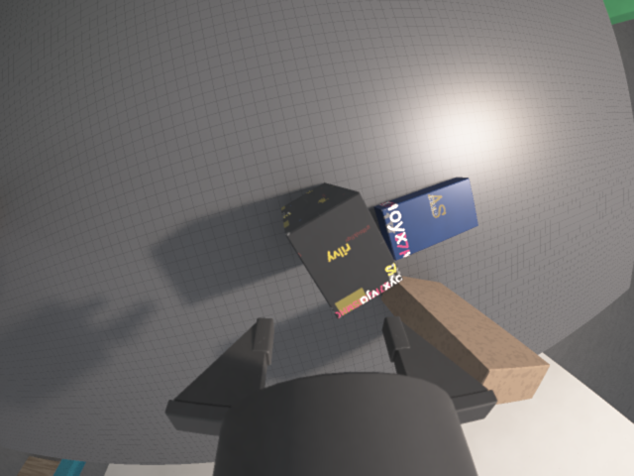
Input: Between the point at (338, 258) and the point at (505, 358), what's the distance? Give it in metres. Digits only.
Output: 0.118
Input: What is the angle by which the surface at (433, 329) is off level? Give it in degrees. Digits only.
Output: 90
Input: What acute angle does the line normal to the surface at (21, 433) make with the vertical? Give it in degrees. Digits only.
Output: 0
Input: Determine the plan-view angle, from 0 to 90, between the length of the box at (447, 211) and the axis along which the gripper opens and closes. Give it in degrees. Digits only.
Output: 20
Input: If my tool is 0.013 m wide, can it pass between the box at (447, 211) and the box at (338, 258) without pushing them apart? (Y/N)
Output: Y
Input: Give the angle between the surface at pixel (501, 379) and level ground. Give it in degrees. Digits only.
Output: 0
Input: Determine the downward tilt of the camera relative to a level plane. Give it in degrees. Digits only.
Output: 75
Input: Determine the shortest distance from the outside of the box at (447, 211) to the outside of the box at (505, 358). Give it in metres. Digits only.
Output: 0.019
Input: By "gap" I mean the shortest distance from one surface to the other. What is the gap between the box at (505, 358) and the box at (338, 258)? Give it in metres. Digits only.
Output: 0.051
